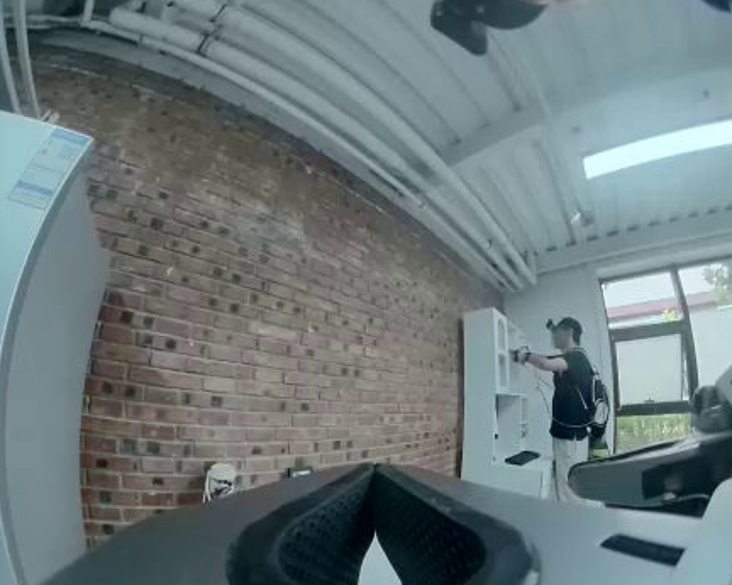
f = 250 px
| front-most of point (456, 462), point (304, 314) | Point (304, 314) |
| point (507, 221) depth | 7.8 feet |
| point (293, 372) or point (458, 199) farther away | Point (458, 199) |
| point (422, 226) depth (from camera) | 6.5 feet |
| point (456, 462) → point (422, 226) length | 6.0 feet |
